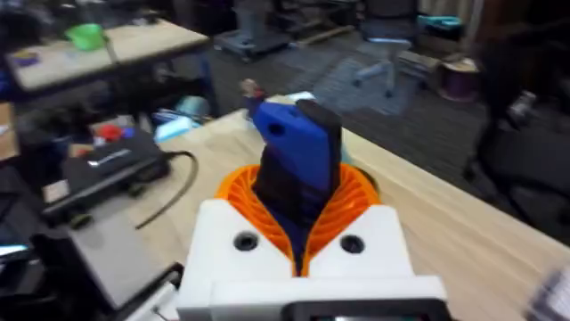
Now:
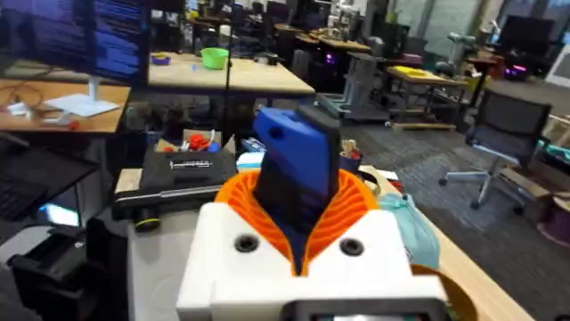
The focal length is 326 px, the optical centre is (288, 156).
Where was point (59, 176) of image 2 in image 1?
out of view
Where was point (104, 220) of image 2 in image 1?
[44, 232]
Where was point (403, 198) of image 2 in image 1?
hidden
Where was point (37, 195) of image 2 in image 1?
out of view
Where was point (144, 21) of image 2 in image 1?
out of view
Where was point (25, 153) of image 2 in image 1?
out of view
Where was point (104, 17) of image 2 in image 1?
out of view
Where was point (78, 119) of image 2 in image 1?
out of view
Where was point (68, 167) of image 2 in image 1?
out of view
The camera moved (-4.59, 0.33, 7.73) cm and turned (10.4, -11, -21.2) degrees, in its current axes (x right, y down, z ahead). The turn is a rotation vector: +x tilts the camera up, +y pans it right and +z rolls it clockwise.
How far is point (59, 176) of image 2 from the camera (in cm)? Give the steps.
Match in image 1: out of view, so can't triangulate
Estimated depth ≈ 80.1 cm
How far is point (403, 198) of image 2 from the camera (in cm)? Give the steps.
Match in image 1: hidden, so can't triangulate
Estimated depth ≈ 80.3 cm
